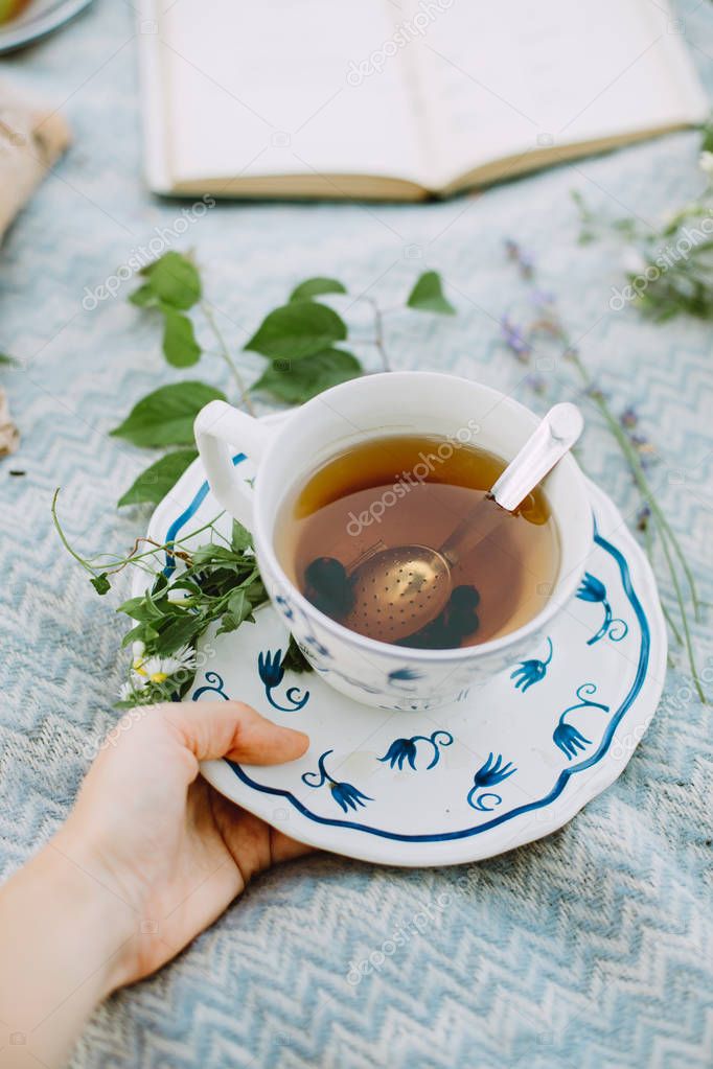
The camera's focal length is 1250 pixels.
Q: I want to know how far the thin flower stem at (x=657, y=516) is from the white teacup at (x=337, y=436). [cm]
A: approximately 12.8 centimetres
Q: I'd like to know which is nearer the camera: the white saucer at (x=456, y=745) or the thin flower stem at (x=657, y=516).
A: the white saucer
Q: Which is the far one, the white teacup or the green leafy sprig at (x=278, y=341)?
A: the green leafy sprig
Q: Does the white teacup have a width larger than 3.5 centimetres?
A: yes
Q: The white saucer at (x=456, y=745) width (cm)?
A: approximately 12.7 centimetres
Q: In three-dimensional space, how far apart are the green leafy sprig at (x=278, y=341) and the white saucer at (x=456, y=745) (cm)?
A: approximately 15.5 centimetres
